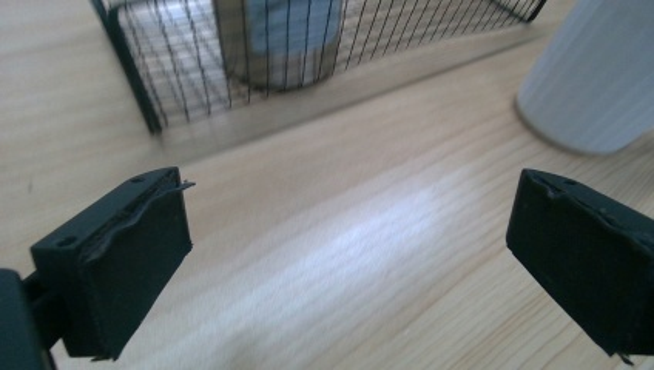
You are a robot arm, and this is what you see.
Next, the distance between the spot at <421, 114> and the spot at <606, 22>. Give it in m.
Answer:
Approximately 0.110 m.
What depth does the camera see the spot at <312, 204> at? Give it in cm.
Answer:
18.8 cm or so.
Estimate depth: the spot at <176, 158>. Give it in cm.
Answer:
It's about 19.6 cm away.
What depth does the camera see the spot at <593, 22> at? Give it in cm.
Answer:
Around 18.6 cm.
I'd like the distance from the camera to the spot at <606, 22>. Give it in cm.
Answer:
18.0 cm or so.
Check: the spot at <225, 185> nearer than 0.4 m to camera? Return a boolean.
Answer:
True
